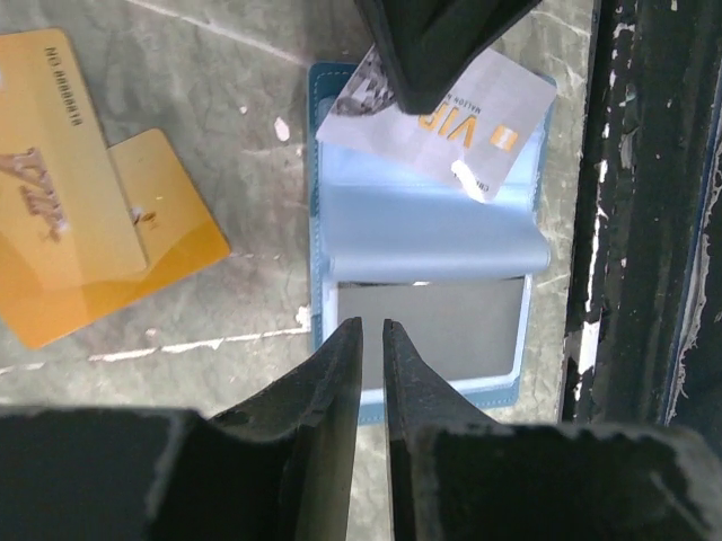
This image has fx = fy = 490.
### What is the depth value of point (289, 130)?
0.190 m

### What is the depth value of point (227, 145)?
0.187 m

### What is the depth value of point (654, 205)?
0.234 m

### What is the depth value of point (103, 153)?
0.179 m

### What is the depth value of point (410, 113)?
0.171 m

